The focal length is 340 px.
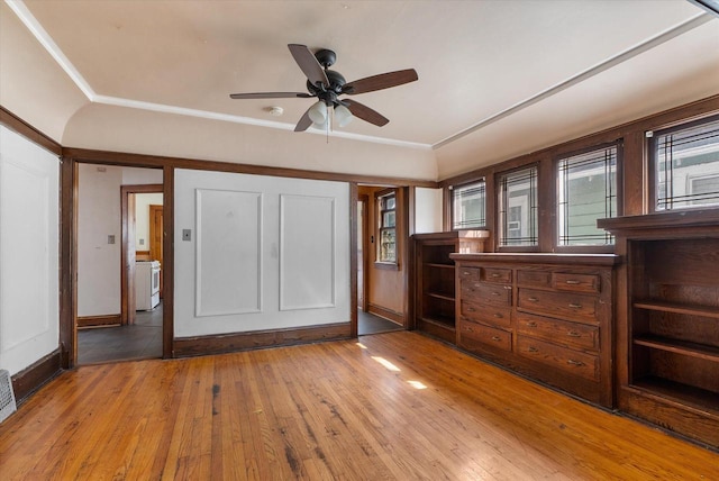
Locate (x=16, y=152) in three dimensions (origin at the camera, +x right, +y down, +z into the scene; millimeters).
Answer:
(-2664, -684, 2645)

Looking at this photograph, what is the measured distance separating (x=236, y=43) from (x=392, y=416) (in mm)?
2831

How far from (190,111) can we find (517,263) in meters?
3.61

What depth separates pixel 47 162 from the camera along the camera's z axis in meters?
3.11

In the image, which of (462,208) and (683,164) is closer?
(683,164)

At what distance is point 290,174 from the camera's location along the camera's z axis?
4.21 m

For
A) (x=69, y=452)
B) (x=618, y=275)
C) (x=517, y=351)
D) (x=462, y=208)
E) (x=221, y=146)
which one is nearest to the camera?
(x=69, y=452)

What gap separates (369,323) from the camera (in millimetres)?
5391

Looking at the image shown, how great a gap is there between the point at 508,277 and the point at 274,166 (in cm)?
290

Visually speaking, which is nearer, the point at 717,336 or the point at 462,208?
the point at 717,336

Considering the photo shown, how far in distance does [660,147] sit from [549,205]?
101 centimetres

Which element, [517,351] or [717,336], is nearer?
[717,336]

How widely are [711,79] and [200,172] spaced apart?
446 cm

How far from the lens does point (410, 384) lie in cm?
299

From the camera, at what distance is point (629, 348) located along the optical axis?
244 cm

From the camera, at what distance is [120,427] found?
2.29 metres

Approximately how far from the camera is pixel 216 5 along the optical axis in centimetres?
197

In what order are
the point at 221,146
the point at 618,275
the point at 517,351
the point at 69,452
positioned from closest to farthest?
1. the point at 69,452
2. the point at 618,275
3. the point at 517,351
4. the point at 221,146

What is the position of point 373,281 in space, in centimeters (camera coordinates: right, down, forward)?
(25, 74, 616)

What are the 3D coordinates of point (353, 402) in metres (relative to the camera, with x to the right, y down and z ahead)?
(-0.05, 1.26, 2.65)

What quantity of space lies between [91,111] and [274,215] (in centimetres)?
200

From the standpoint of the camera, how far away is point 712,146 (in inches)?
97.9

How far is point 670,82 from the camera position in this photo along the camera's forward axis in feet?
8.14
